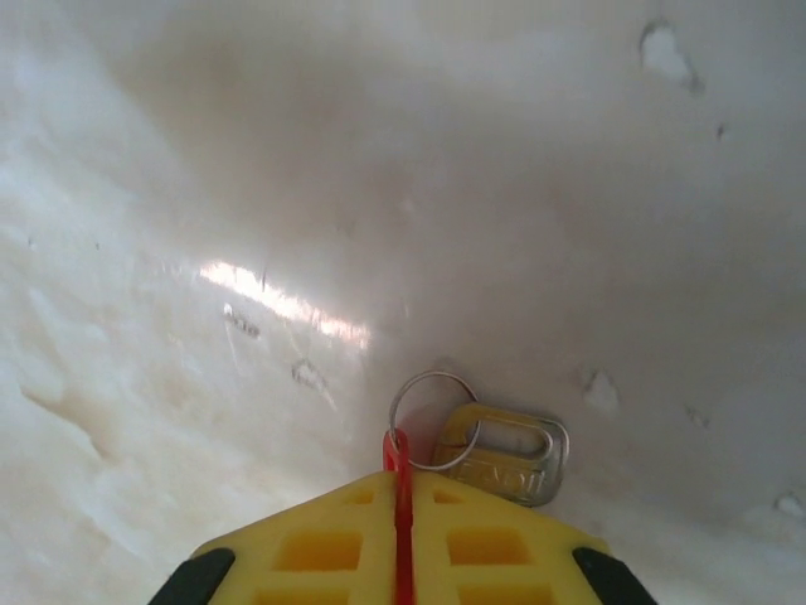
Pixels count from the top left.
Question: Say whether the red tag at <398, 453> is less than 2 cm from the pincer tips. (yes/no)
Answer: Yes.

